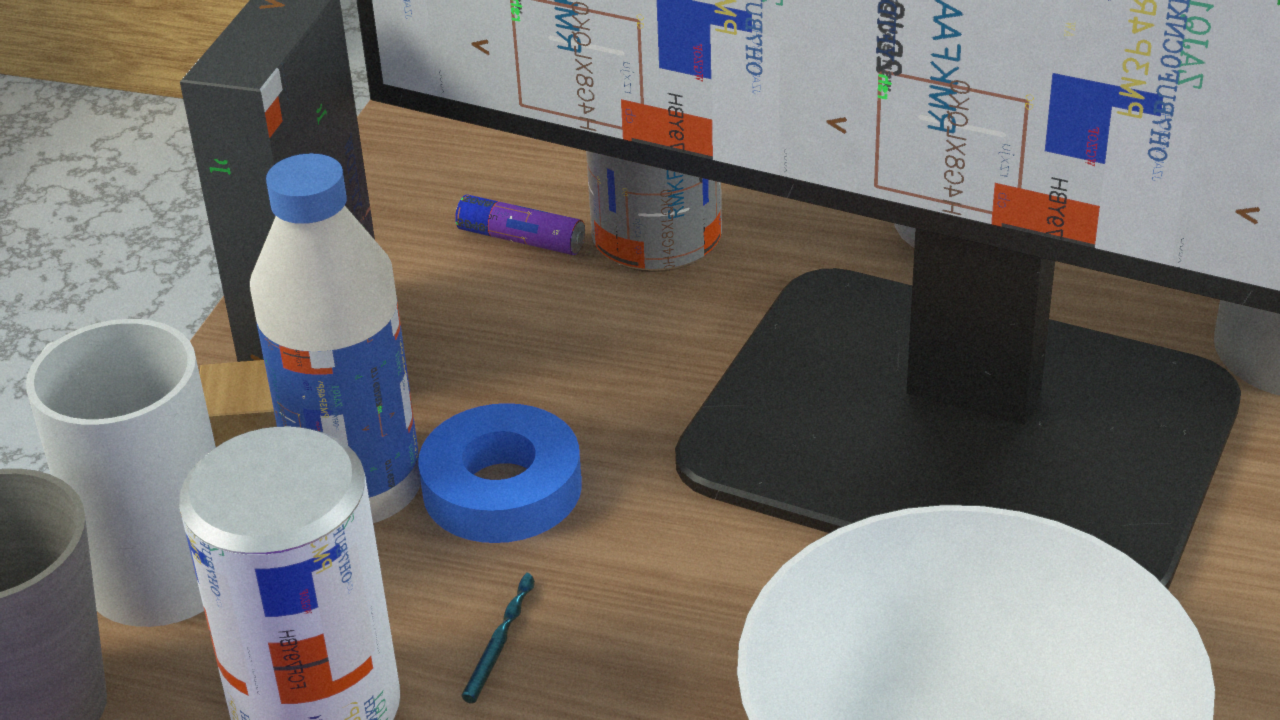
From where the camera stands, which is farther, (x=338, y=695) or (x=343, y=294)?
(x=343, y=294)

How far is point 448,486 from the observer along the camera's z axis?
2.902 ft

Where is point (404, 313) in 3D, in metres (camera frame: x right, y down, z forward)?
(-0.115, -0.023, 1.012)

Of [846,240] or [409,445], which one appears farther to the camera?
[846,240]

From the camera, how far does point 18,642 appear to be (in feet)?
2.47

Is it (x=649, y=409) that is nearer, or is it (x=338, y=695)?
(x=338, y=695)

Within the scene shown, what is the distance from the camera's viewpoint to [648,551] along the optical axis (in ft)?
2.87

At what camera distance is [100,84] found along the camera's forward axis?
2.82 m

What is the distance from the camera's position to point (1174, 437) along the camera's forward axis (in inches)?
35.61

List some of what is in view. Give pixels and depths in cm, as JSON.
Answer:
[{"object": "battery", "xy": [520, 224], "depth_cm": 104.1}]

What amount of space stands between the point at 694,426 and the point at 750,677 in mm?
191

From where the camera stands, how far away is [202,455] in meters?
0.82

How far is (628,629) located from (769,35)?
248mm

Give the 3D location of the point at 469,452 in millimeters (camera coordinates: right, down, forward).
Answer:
(-75, 41, 909)

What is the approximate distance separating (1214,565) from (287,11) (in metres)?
0.46

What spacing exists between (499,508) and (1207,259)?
30.5 cm

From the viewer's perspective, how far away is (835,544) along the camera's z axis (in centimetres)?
80.1

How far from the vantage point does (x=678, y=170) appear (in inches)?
35.59
